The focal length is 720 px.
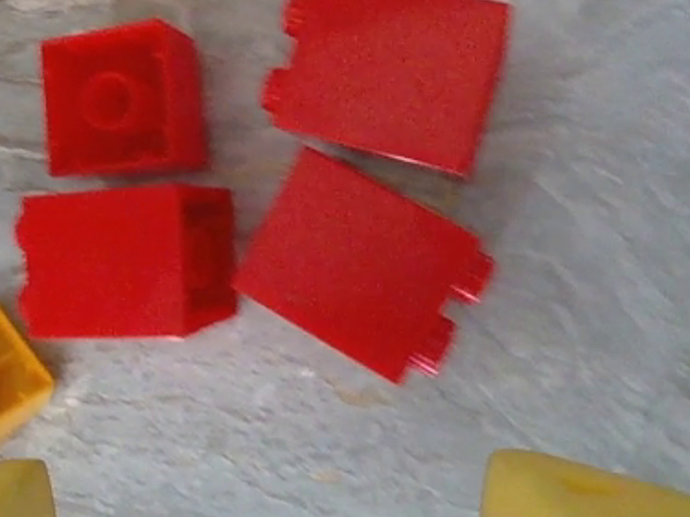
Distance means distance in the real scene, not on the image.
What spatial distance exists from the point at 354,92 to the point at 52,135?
71 mm

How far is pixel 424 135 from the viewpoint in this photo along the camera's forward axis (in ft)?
0.437

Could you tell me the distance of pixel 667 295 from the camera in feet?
0.516

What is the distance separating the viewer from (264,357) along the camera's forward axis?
174 mm

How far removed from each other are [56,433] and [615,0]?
17.1 cm

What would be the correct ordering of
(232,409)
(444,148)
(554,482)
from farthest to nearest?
(232,409)
(444,148)
(554,482)

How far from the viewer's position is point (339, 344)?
5.46 inches

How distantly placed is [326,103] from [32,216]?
6.9 centimetres

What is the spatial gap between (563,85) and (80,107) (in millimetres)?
107

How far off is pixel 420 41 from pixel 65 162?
8.3 cm

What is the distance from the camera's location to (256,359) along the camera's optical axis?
17.5 cm

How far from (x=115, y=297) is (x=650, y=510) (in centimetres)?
10.5

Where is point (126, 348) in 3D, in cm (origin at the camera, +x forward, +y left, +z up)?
(18.1, 5.6, -2.3)

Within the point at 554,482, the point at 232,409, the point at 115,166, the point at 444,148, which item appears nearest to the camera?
the point at 554,482

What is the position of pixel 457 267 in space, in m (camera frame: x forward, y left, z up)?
(0.134, -0.020, -0.002)

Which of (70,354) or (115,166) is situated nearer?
(115,166)

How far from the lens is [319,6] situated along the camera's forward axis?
0.135 m

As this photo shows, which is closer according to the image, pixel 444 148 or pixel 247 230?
pixel 444 148

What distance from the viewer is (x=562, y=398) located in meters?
0.162

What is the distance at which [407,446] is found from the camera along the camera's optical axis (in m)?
0.169

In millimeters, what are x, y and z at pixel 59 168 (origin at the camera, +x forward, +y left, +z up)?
(157, 65, 20)

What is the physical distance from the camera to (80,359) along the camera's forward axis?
0.603ft

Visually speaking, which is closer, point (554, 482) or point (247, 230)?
point (554, 482)
